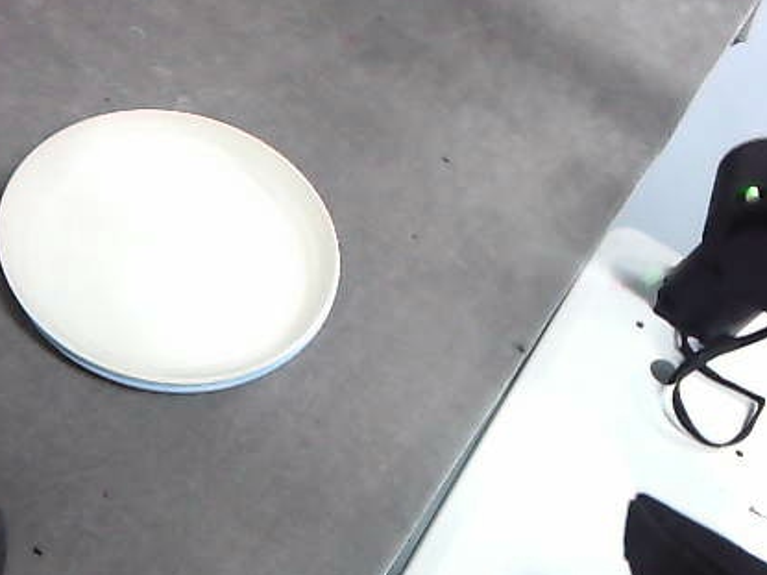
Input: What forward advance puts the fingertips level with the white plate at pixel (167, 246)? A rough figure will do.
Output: 41 centimetres
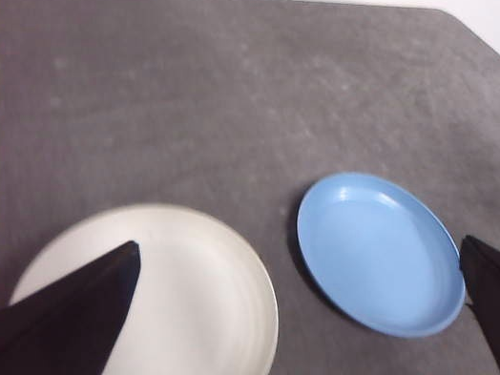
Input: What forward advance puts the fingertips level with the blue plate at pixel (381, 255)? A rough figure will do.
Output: 31 centimetres
